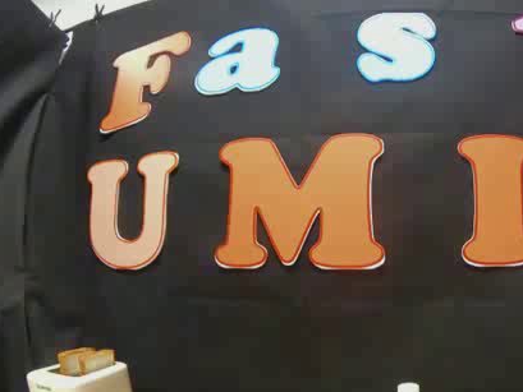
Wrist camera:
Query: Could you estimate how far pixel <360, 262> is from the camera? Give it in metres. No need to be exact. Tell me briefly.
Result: The z-distance from the camera to pixel <360, 262> is 0.76 meters.
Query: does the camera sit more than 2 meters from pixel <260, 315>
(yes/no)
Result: no
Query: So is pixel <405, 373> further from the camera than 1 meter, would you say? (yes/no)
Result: no
